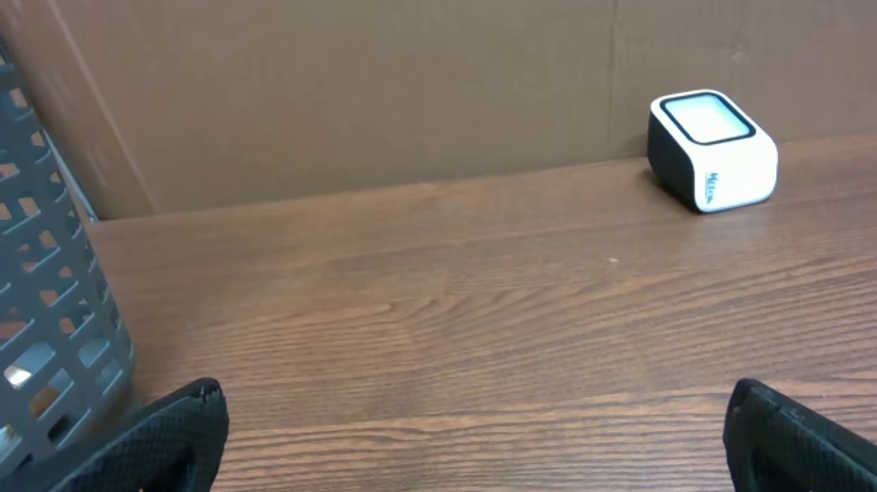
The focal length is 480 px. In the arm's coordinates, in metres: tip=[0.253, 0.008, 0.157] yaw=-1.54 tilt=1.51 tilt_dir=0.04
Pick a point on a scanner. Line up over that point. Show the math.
Scanner: at (711, 152)
Where the gripper would land: below the picture
Offset right in the picture ≈ 0.225 m
Offset up in the picture ≈ 0.370 m
Picture right, in the arm's axes = (cos(yaw), sin(yaw)) = (cos(-1.54), sin(-1.54)) = (0.031, -1.000)
Picture up, in the arm's axes = (-sin(yaw), cos(yaw)) = (1.000, 0.031)
Move = offset right × picture right + offset up × picture up = 0.225 × (0.031, -1.000) + 0.370 × (1.000, 0.031) = (0.377, -0.214) m
New position = tip + move = (0.253, 0.008) + (0.377, -0.214) = (0.630, -0.206) m
Length of the move = √(0.377² + (-0.214)²) = 0.434 m
Lined up to begin with (within 0.02 m)? 0.434 ≥ 0.02, so no
